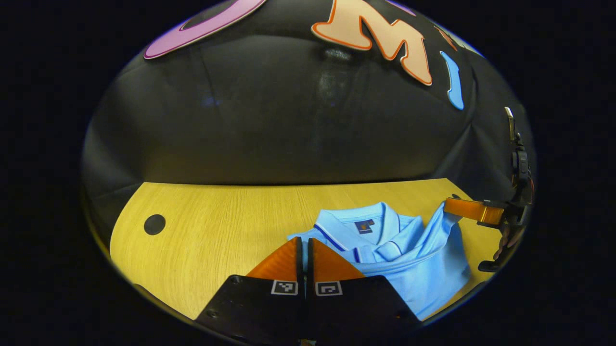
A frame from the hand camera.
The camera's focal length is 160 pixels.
Question: What's the depth of the point at (424, 156) in this frame?
Answer: roughly 353 mm

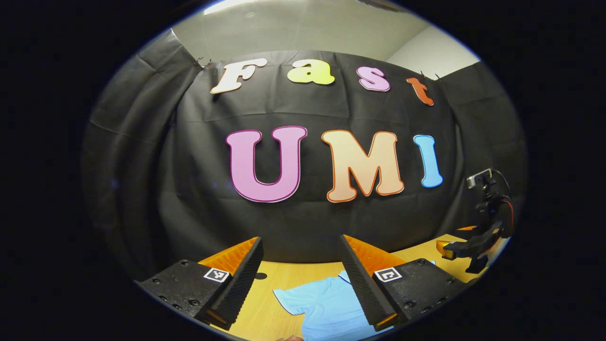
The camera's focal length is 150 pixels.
Question: What's the depth of the point at (349, 101) in this frame?
Answer: roughly 570 mm

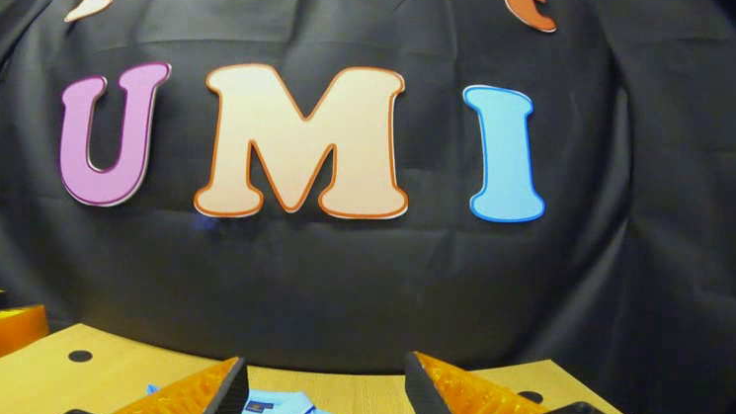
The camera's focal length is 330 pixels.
Question: What's the depth of the point at (443, 13) in this frame?
Answer: roughly 597 mm

